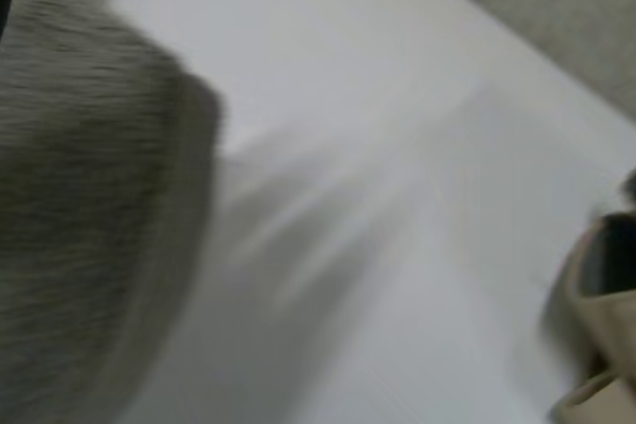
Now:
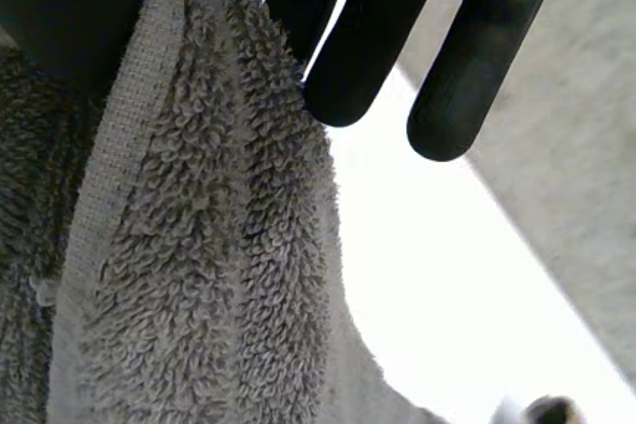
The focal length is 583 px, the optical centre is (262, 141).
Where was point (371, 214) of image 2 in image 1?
[407, 57]
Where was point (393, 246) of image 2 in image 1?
[438, 82]
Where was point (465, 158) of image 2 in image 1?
[493, 15]
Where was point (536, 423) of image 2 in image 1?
out of view
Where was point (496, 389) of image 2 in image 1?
[586, 197]
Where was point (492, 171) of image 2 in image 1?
[523, 19]
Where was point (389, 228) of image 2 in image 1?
[429, 68]
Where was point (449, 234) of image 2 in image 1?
[495, 74]
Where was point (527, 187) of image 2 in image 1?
[564, 23]
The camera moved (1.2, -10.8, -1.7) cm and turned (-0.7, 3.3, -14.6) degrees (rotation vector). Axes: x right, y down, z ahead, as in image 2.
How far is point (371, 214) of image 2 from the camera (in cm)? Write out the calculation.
Same point in image 1: (407, 57)
Lens distortion: small
With the camera's turn undone = (407, 57) rotated by (0.7, -3.3, 14.6) degrees = (389, 86)
Shift in y = 86 - 214 = -128 px
Pixels from centre = 86 - 141 = -55 px
Depth = (focal length × move down - pixels from centre × move ahead) / shift = (583 × (-10.8) - (-55) × (-1.7)) / (-128) = (-6296.4 - 93.5) / (-128) = -6389.9 / (-128) = 49.9 cm
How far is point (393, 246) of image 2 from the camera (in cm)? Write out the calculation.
Same point in image 1: (438, 82)
Lens distortion: small
With the camera's turn undone = (438, 82) rotated by (0.7, -3.3, 14.6) degrees = (412, 117)
Shift in y = 117 - 246 = -129 px
Pixels from centre = 117 - 141 = -24 px
Depth = (focal length × move down - pixels from centre × move ahead) / shift = (583 × (-10.8) - (-24) × (-1.7)) / (-129) = (-6296.4 - 40.8) / (-129) = -6337.2 / (-129) = 49.1 cm
